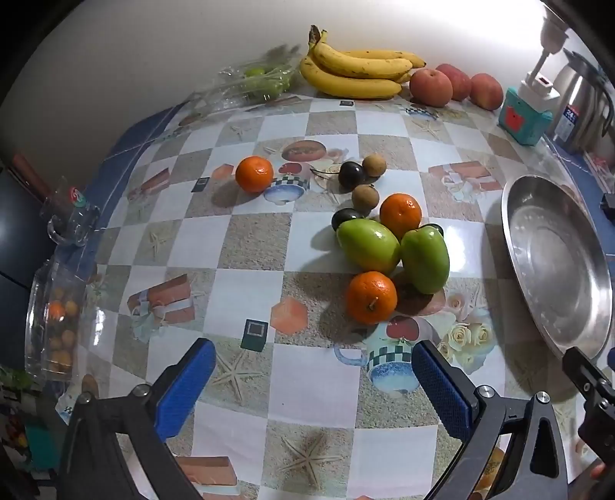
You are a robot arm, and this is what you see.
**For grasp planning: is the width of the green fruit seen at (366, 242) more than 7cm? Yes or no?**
no

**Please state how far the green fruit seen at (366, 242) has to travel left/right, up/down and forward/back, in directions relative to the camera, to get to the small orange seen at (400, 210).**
right 3.4cm, up 2.8cm and forward 1.6cm

